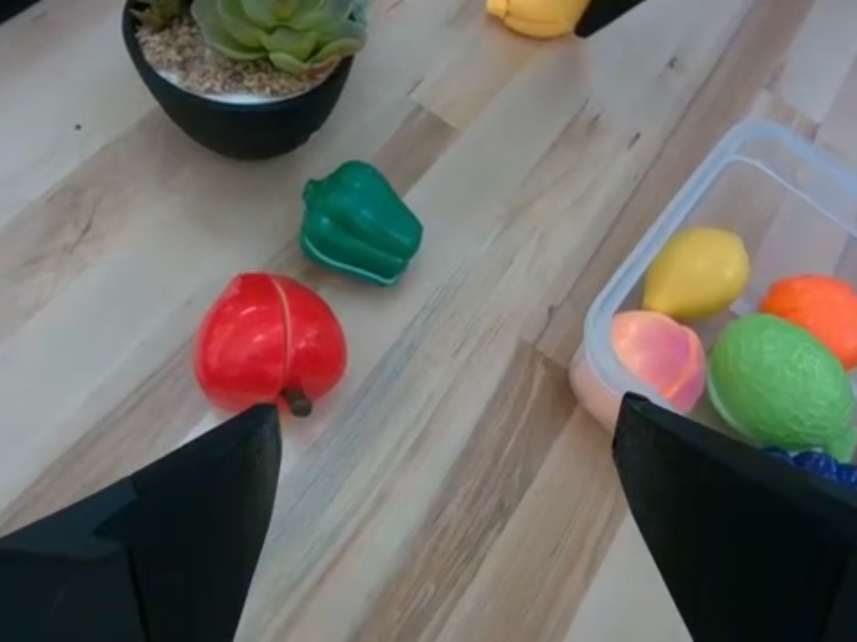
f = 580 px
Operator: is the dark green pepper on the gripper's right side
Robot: No
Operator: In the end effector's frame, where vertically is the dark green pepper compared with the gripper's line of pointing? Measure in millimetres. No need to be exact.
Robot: Up: 11 millimetres
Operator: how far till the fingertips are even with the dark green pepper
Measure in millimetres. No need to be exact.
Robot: About 156 millimetres
